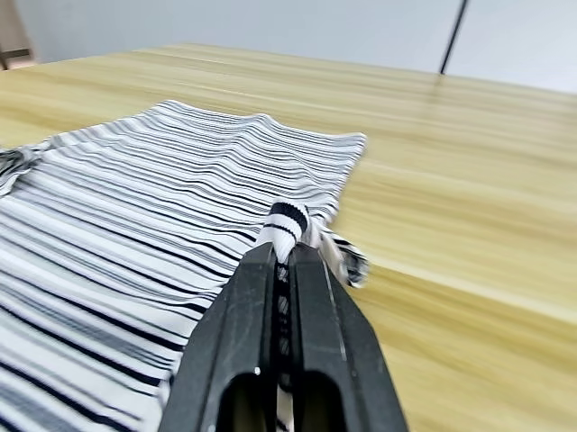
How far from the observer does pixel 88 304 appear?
14.6 centimetres

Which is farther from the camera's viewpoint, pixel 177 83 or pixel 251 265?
pixel 177 83

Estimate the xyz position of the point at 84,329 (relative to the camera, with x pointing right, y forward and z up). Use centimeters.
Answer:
(-10.1, 13.6, -4.9)

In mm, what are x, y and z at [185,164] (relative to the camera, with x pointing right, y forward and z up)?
(-102, 275, 67)

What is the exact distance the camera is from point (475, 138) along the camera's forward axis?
1.145 ft

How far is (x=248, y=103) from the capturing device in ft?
1.40

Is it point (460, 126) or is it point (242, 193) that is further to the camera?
point (460, 126)

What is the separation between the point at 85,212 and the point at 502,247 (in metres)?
0.30

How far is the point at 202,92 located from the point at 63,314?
0.43 m

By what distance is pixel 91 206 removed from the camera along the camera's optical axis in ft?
0.70

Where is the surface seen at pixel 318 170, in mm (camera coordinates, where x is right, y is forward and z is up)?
(31, 270, 60)

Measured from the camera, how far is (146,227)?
0.20 m

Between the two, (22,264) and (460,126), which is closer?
(22,264)

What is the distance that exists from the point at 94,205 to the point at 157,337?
0.463 feet

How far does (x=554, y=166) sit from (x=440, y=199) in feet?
0.57

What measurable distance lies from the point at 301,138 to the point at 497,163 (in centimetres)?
21.5

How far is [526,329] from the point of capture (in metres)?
0.15

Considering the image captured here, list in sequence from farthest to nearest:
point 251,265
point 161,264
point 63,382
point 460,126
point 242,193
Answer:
point 460,126 > point 242,193 > point 161,264 > point 63,382 > point 251,265

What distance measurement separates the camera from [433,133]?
0.36m

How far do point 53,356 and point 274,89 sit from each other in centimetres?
49.6

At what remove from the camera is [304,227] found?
101mm

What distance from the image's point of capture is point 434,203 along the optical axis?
23.2 centimetres

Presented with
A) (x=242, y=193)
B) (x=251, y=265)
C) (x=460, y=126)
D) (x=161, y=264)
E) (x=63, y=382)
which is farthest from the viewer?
(x=460, y=126)
